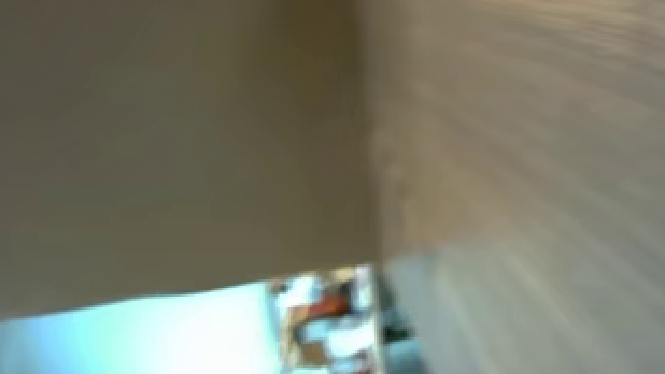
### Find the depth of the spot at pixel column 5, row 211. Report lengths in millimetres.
882

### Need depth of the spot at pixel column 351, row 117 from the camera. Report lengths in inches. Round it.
35

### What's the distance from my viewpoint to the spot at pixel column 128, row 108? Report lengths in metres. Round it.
0.85

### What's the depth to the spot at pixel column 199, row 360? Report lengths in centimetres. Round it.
273

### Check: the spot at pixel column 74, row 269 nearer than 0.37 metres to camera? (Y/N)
N

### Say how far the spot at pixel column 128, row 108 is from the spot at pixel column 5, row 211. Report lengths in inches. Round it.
7

